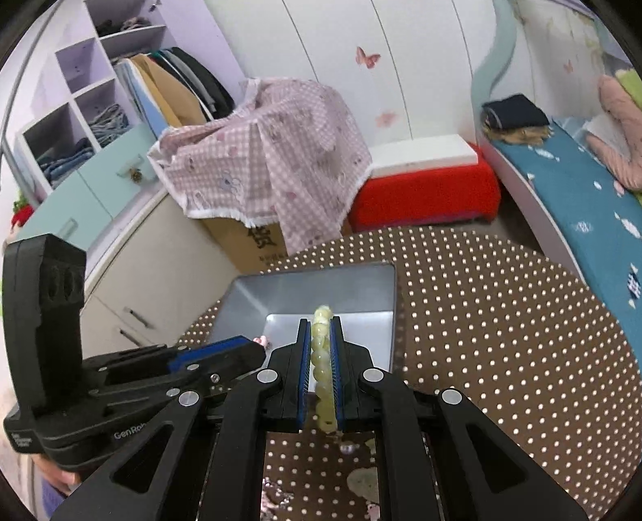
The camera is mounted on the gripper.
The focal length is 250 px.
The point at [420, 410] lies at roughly 63 millimetres from the camera.
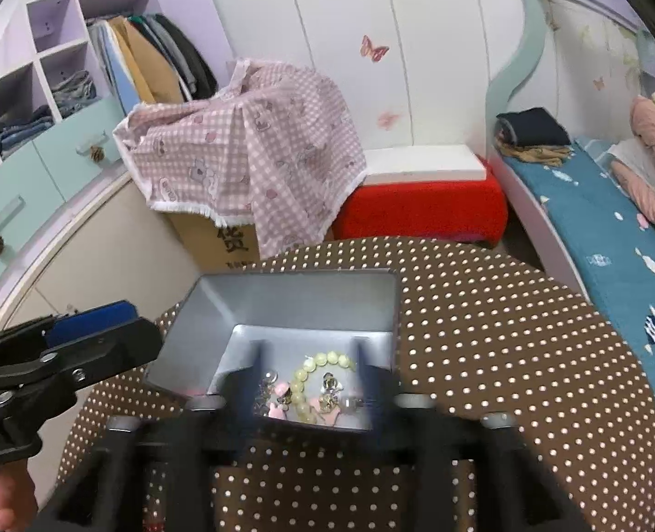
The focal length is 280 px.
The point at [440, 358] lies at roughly 184 millimetres from the camera.
